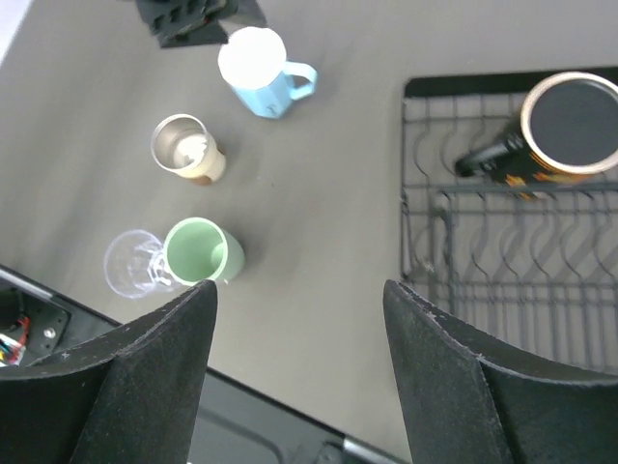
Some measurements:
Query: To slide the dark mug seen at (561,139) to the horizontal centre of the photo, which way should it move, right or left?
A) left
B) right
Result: A
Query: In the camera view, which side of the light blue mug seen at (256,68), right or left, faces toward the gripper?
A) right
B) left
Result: A
